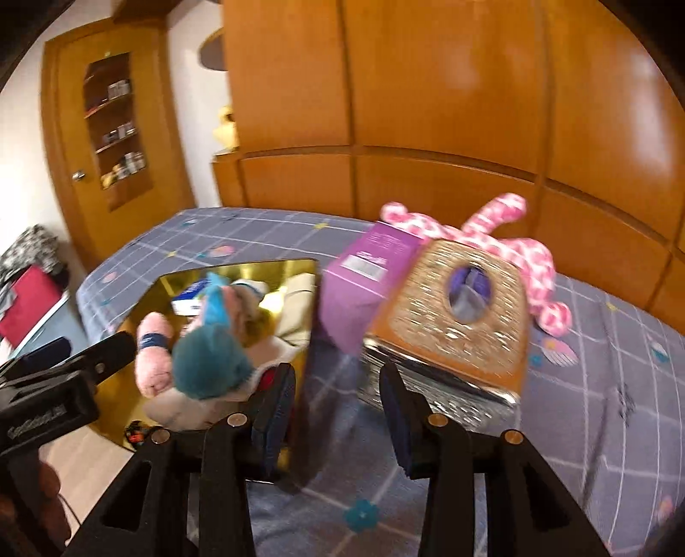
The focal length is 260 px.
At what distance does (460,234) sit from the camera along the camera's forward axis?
28.0cm

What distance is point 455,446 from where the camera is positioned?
6.1 cm

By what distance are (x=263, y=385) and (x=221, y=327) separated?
58 mm

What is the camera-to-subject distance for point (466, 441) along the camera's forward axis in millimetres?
62

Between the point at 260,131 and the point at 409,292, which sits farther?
the point at 260,131

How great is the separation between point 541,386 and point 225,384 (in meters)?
0.329

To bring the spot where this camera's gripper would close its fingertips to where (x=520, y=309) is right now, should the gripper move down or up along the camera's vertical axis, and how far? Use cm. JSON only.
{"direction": "up", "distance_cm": 2.8}

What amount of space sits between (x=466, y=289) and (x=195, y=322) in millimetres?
278

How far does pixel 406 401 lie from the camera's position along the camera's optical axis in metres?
0.085

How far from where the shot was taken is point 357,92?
0.411 metres

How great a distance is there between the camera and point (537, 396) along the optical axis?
0.216 metres

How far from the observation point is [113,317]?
37.9 centimetres

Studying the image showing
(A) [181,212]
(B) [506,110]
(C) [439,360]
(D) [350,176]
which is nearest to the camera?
(C) [439,360]

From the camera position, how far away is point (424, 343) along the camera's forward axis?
0.522 feet

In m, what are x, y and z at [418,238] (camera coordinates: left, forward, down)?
(-0.094, 0.285, -0.069)

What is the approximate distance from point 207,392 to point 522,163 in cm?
55.8

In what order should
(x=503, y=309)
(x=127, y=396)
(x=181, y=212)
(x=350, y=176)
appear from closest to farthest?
(x=503, y=309) → (x=127, y=396) → (x=350, y=176) → (x=181, y=212)

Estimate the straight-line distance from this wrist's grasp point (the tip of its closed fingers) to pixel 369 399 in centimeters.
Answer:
9.4

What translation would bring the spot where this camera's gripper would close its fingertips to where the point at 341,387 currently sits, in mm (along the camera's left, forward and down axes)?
(-4, 127, 52)

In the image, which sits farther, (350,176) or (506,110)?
(350,176)

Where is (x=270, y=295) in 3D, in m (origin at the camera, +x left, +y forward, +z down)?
(0.096, 0.376, -0.006)

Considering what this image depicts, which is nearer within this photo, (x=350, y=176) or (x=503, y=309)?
(x=503, y=309)

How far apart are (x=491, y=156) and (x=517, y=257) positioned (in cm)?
26.3

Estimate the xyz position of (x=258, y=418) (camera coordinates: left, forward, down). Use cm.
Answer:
(2.5, 7.5, 3.8)

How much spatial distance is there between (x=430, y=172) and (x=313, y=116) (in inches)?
11.45

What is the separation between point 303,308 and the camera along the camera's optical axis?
294 mm

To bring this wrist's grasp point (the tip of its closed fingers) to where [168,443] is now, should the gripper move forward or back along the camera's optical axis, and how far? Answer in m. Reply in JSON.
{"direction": "back", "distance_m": 0.070}
